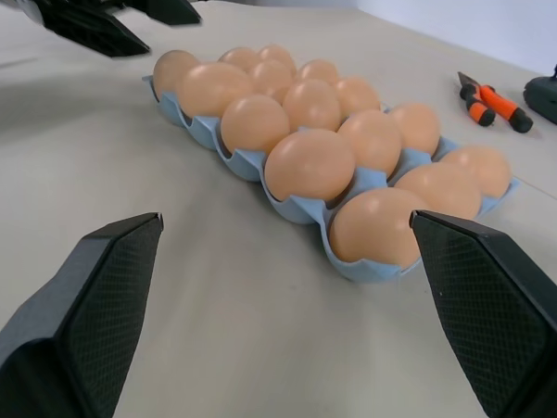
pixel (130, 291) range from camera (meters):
0.08
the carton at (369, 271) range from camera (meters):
0.17
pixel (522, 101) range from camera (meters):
0.47
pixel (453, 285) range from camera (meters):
0.08
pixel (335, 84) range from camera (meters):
0.27
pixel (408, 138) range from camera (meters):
0.25
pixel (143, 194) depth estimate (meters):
0.22
